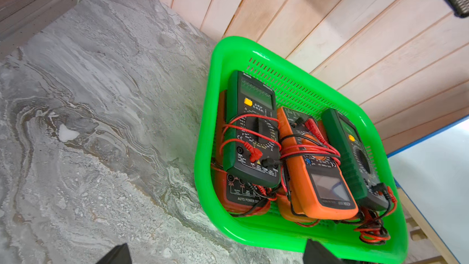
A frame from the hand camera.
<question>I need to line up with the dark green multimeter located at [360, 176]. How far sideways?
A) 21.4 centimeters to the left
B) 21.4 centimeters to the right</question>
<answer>B)</answer>
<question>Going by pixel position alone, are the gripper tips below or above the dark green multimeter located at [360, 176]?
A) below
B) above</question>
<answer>A)</answer>
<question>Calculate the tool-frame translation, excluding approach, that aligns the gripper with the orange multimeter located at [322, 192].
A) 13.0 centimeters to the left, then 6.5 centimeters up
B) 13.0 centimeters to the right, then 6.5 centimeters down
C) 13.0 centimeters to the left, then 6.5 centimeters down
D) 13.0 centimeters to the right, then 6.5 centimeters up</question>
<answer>B)</answer>
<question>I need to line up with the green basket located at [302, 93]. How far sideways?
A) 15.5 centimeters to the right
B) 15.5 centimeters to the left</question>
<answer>A)</answer>
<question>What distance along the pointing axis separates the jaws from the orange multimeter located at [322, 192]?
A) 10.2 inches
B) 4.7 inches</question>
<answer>B)</answer>
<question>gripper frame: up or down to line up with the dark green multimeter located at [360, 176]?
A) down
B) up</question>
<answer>A)</answer>
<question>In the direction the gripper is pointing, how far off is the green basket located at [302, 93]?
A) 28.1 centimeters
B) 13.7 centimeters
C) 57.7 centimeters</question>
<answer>A)</answer>
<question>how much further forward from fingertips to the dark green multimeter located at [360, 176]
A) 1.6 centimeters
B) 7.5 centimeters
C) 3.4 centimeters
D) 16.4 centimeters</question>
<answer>D)</answer>
